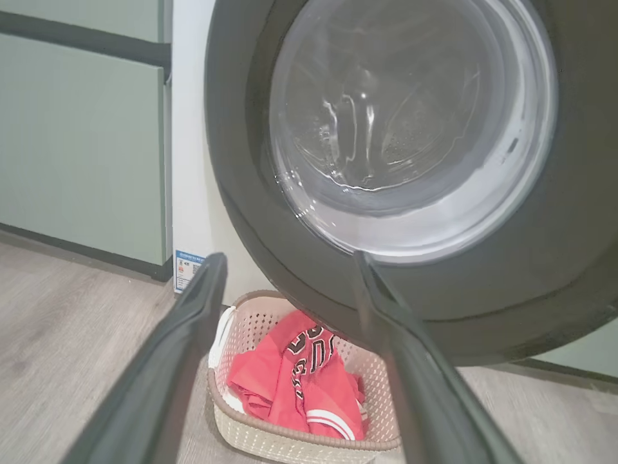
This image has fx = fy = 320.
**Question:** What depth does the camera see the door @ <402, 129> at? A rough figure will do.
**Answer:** 47 centimeters

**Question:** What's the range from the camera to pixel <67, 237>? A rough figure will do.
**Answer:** 64 centimeters

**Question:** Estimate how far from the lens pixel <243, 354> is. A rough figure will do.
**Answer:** 55 centimeters

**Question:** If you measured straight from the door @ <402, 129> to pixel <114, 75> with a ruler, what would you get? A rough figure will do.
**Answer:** 43 centimeters

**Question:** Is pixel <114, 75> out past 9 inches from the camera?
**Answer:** yes

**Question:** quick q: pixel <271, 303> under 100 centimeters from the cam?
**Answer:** yes

